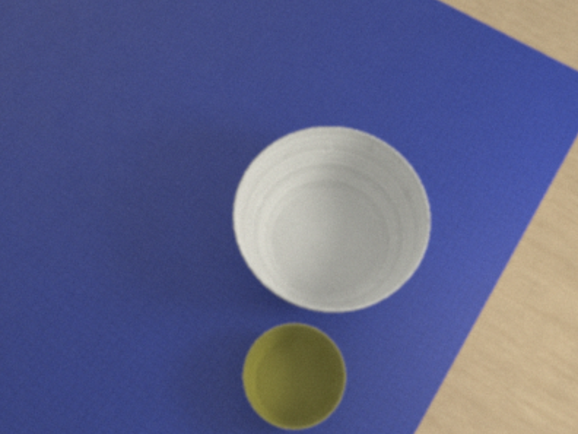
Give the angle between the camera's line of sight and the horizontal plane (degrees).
Approximately 69 degrees.
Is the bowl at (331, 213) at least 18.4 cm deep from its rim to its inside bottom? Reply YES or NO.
NO.
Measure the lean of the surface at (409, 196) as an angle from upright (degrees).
Approximately 19 degrees.
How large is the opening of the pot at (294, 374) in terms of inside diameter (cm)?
Approximately 12.3 cm.
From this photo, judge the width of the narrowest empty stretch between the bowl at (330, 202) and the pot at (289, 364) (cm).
Approximately 2.3 cm.
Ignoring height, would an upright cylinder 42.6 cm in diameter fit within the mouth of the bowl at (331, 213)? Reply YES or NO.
NO.
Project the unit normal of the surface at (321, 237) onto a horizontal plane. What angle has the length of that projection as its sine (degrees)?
Approximately 0 degrees.
